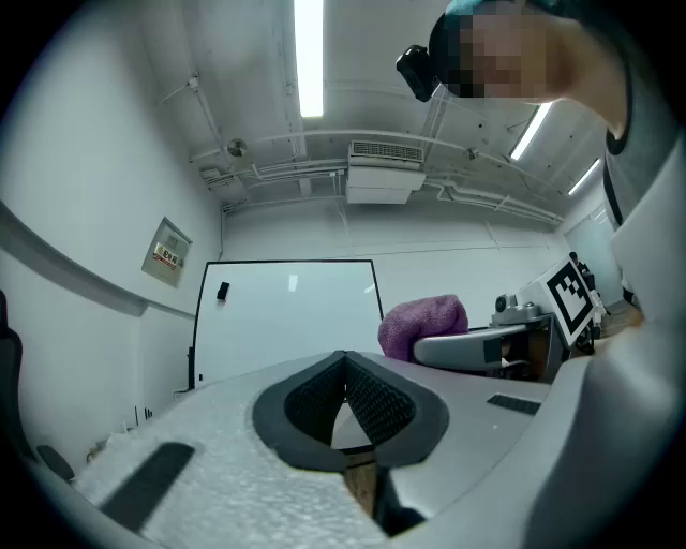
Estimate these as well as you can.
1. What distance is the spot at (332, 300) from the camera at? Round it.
1.0 m.
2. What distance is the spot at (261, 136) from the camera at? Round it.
1.4 m.
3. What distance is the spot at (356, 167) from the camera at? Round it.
1.7 m.
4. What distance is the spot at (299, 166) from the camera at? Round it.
1.8 m.
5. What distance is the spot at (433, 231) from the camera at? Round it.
2.2 m.
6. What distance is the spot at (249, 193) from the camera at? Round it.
2.0 m.
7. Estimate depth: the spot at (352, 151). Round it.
1.5 m.
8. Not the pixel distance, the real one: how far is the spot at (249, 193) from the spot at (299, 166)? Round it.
0.8 m.
